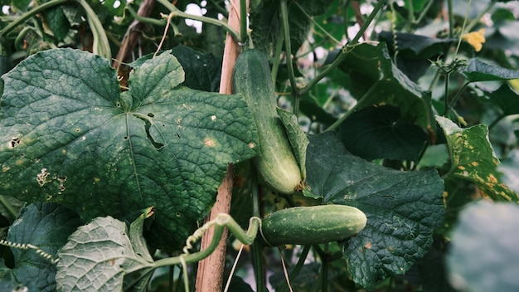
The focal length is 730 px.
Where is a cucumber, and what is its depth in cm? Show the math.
Location: (266, 124)
Endpoints: (246, 51), (286, 193)
Size in the image = √((286 − 246)² + (193 − 51)²) = 148 px
Real size ≈ 18.3 cm
Depth = focal length × real size ÷ size in the image = 730 × 18.3 ÷ 148 = 90.3 cm
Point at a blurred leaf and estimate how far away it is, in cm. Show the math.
Location: (386, 85)
Endpoints: (348, 53), (434, 124)
Size in the image = √((434 − 348)² + (124 − 53)²) = 112 px
Real size ≈ 17.9 cm
Depth = focal length × real size ÷ size in the image = 730 × 17.9 ÷ 112 = 116.7 cm
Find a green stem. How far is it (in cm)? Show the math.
Location: (215, 238)
Endpoints: (155, 265), (260, 219)
Size in the image = √((260 − 155)² + (265 − 219)²) = 115 px
Real size ≈ 12.1 cm
Depth = focal length × real size ÷ size in the image = 730 × 12.1 ÷ 115 = 76.8 cm
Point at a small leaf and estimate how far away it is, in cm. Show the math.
Location: (382, 134)
Endpoints: (339, 127), (426, 143)
Size in the image = √((426 − 339)² + (143 − 127)²) = 88 px
Real size ≈ 13.7 cm
Depth = focal length × real size ÷ size in the image = 730 × 13.7 ÷ 88 = 113.6 cm
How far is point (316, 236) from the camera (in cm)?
83.5
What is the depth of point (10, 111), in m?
0.843
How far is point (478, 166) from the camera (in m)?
0.964
